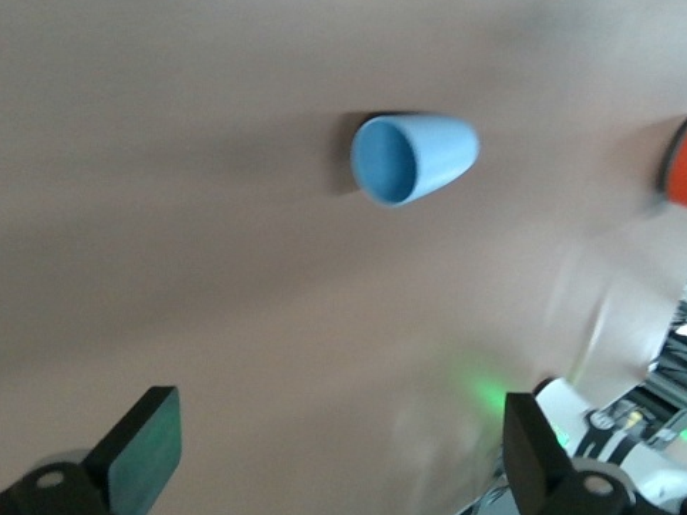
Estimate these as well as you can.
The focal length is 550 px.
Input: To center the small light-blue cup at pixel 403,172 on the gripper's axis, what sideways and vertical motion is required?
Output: 34 mm right / 69 mm up
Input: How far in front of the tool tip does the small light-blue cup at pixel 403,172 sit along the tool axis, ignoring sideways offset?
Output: 362 mm
